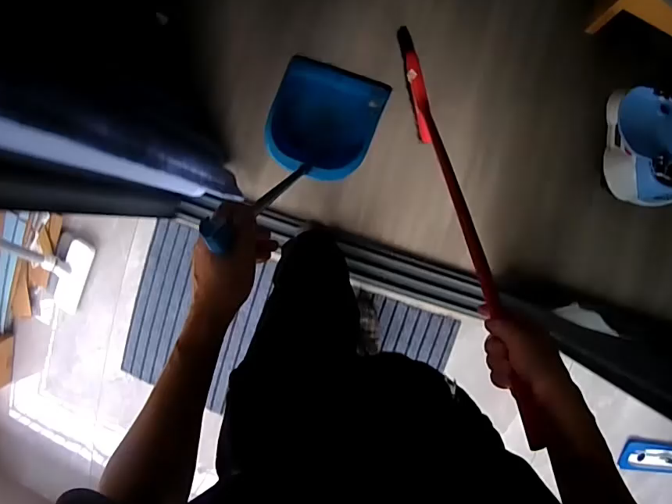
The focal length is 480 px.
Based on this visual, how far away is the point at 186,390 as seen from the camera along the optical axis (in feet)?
1.464

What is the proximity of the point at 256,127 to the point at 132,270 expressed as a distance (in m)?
0.619

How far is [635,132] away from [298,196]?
947 mm

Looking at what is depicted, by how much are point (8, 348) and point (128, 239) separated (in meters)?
0.710

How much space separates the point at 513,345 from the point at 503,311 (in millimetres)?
50

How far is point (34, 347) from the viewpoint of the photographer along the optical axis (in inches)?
63.32

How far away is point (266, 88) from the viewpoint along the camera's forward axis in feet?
4.615

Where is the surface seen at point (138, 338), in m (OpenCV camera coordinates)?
(-0.661, 0.288, 1.493)

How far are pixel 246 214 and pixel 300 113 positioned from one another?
1.963 ft

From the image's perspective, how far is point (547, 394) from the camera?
0.439 metres

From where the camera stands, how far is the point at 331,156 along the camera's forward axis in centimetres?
106.2

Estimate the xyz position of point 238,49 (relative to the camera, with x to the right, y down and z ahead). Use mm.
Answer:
(-308, -609, 1361)

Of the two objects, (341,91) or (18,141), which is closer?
(18,141)

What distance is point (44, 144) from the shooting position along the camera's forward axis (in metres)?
0.548

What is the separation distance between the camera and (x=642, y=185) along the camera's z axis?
3.847ft

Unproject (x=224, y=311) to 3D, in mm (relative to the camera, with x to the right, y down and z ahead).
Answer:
(-114, 61, 484)

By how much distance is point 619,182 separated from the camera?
3.956ft

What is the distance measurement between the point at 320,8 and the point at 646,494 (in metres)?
2.189

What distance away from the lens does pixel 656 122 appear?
3.399 ft
